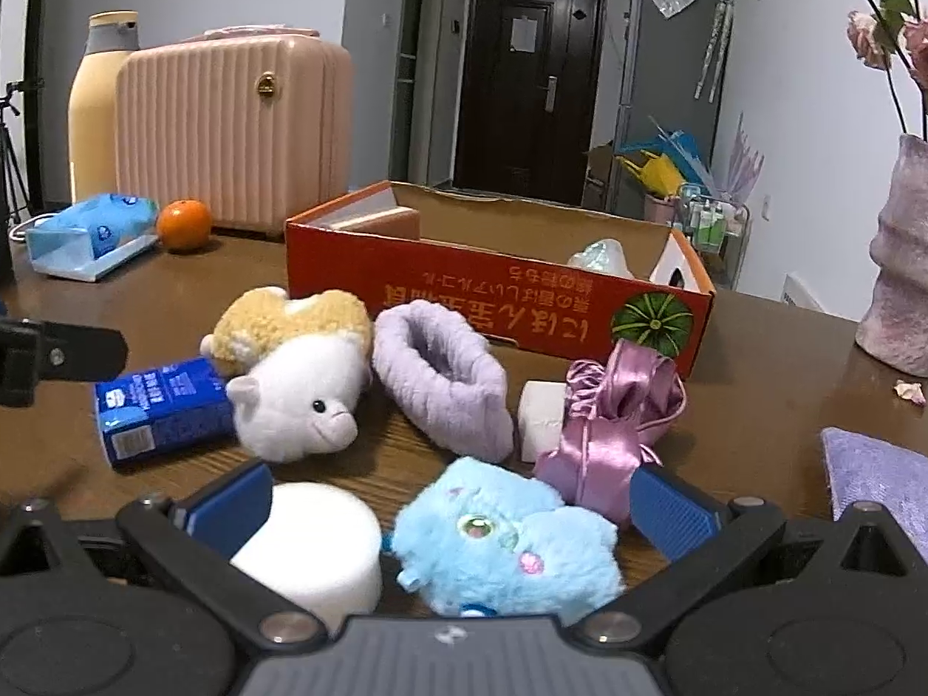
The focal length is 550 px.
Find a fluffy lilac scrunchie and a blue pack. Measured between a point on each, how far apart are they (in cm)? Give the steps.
Fluffy lilac scrunchie: at (461, 418), depth: about 25.8 cm
Blue pack: at (170, 408), depth: about 24.8 cm
Difference across the image: about 14.5 cm
Depth difference = 25.8 - 24.8 = 1.0 cm
Straight-line distance = sqrt(difference across the image^2 + depth difference^2) = sqrt(14.5^2 + 1.0^2) = 14.5 cm
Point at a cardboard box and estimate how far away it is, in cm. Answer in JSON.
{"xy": [490, 258], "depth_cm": 37.6}
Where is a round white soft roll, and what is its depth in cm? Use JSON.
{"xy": [318, 545], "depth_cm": 17.9}
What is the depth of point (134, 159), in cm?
59.1
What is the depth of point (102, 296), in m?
0.429
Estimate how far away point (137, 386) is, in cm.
26.2
